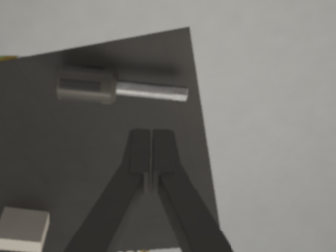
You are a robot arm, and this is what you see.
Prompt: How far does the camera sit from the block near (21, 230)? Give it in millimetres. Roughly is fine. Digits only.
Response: 351

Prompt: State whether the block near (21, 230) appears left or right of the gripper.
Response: left

